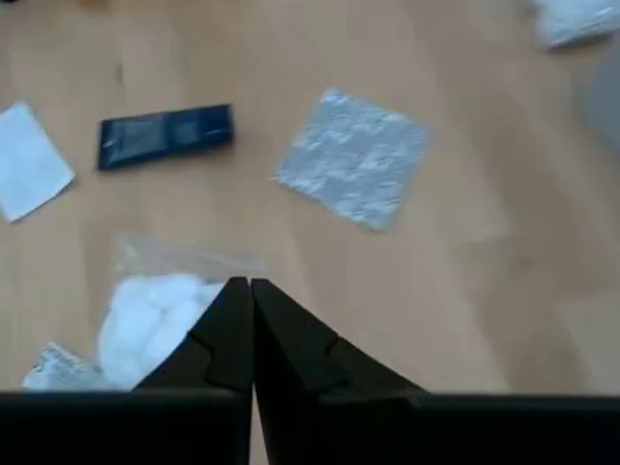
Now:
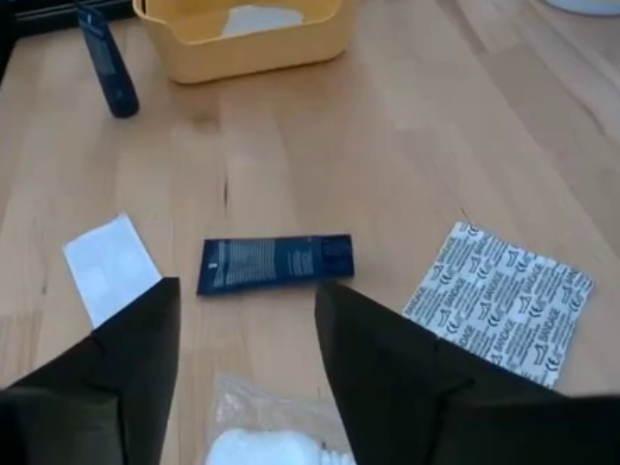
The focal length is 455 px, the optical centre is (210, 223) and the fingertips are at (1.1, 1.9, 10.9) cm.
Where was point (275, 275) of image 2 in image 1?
[166, 146]
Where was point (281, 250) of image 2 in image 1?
[170, 123]
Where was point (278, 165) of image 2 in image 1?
[168, 44]
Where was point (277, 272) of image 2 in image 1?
[167, 143]
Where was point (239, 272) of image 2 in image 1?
[133, 147]
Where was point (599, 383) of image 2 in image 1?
[427, 210]
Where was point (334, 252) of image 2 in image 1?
[216, 120]
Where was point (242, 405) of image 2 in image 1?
[140, 253]
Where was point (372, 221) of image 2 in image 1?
[254, 93]
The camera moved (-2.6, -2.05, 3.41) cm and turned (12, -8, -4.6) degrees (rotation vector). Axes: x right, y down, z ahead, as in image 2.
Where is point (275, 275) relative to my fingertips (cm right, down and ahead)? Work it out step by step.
In image 1: (166, 146)
Lens distortion: small
With the camera's turn undone = (166, 146) rotated by (-12, 8, 4.6) degrees = (232, 241)
Shift in x = 232 - 275 = -43 px
Pixels from centre = 232 - 210 = 22 px
Depth = (focal length × move right - pixels from centre × move ahead) / shift = (455 × (-2.6) - 22 × 3.41) / (-43) = (-1183 - 75.02) / (-43) = -1258.02 / (-43) = 29.3 cm
Right of the camera = (x - centre x) × depth / focal length = (275 - 210) × 29.3 / 455 = 4.2 cm
Down from the camera = (y - centre y) × depth / focal length = (275 - 223) × 29.3 / 455 = 3.3 cm
Offset = (right, down, depth) - fingertips = (4.2, 3.3, 29.3) - (1.1, 1.9, 10.9) = (3.1, 1.4, 18.4) cm
Would the fingertips close on that exact spot? no
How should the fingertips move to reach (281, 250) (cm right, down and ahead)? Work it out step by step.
In image 1: (170, 123)
Lens distortion: small
With the camera's turn undone = (170, 123) rotated by (-12, 8, 4.6) degrees = (238, 220)
Shift in x = 238 - 281 = -43 px
Pixels from centre = 238 - 210 = 28 px
Depth = (focal length × move right - pixels from centre × move ahead) / shift = (455 × (-2.6) - 28 × 3.41) / (-43) = (-1183 - 95.48) / (-43) = -1278.48 / (-43) = 29.7 cm
Right of the camera = (x - centre x) × depth / focal length = (281 - 210) × 29.7 / 455 = 4.6 cm
Down from the camera = (y - centre y) × depth / focal length = (250 - 223) × 29.7 / 455 = 1.8 cm
Offset = (right, down, depth) - fingertips = (4.6, 1.8, 29.7) - (1.1, 1.9, 10.9) = (3.5, -0.1, 18.8) cm
Would the fingertips close on that exact spot? no
